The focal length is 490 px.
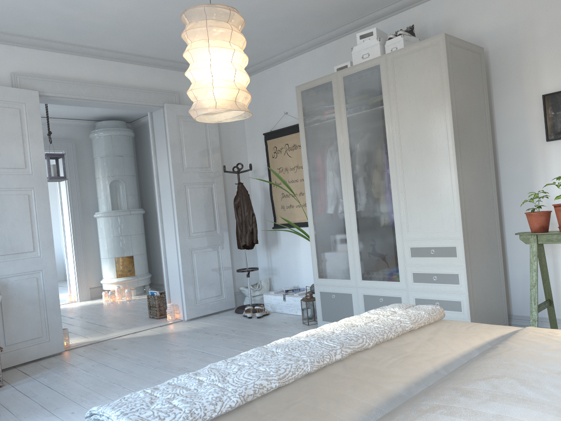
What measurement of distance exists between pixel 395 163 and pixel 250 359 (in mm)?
2465

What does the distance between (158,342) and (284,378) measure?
3.27 metres

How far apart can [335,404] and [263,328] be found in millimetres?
3383

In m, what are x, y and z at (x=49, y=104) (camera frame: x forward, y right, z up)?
(6.55, -3.11, 1.54)

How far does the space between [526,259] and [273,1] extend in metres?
2.89

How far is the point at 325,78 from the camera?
4.08 metres

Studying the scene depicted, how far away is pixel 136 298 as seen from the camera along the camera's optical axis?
725cm

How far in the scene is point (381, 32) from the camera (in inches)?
157

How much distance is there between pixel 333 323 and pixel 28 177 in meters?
3.36

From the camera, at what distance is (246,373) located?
4.69ft

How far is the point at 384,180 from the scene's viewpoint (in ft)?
20.5

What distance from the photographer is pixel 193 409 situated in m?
1.22

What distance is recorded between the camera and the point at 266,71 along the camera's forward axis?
18.6 feet

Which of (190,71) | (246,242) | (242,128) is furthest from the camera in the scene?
(242,128)

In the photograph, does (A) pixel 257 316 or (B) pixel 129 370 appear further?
(A) pixel 257 316

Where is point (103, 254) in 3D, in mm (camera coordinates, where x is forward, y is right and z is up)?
(7473, -2727, -533)

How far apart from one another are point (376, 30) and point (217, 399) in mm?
3442

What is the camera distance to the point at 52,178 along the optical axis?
572 cm

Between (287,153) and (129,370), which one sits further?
(287,153)

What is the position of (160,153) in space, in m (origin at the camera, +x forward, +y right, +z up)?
(5.36, -1.33, 0.73)

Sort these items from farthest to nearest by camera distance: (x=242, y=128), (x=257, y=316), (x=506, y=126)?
(x=242, y=128) > (x=257, y=316) > (x=506, y=126)

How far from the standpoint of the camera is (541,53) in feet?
11.7

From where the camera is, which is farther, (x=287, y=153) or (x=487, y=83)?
(x=287, y=153)
